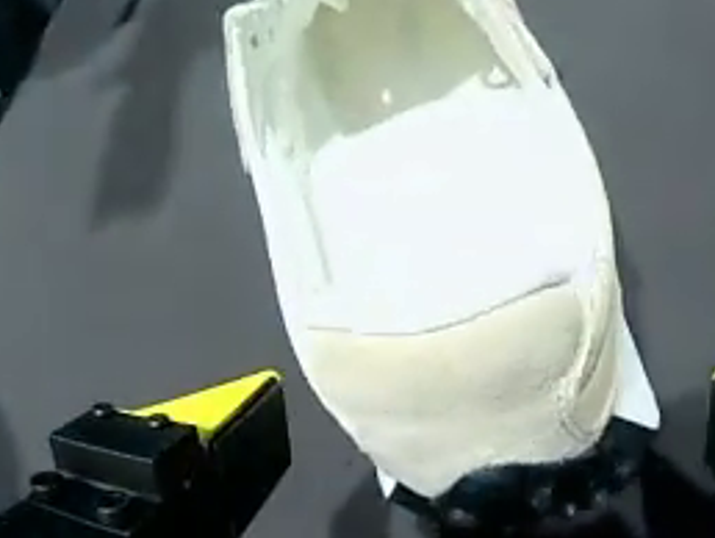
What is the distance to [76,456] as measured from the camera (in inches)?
3.18

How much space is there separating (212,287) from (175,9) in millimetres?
244

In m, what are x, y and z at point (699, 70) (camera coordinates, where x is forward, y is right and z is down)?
(0.220, 0.152, -0.087)

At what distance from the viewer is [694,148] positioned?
0.676ft

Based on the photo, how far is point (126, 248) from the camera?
0.968 feet

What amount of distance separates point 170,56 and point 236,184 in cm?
14.1

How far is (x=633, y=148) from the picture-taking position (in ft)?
0.71

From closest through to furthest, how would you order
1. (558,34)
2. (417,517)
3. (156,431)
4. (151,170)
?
(156,431), (417,517), (558,34), (151,170)

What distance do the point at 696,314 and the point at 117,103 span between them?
0.35m

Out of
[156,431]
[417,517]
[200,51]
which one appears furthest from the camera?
[200,51]

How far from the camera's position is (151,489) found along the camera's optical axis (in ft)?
0.25

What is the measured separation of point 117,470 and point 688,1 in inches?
11.94

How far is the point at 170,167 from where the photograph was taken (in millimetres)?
310

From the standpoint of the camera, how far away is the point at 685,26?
0.23m

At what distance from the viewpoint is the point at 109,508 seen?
0.240 ft

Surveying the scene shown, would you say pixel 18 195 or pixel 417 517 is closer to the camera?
pixel 417 517

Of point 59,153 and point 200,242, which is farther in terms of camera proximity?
point 59,153

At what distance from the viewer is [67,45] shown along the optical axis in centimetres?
43.5

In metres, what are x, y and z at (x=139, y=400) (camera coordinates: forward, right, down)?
(0.251, -0.100, 0.061)

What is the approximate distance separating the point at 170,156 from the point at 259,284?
4.29 inches

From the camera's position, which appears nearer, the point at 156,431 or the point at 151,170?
the point at 156,431

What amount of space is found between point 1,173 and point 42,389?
195 mm

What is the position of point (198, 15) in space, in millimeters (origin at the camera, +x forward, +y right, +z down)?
(377, -120, -170)
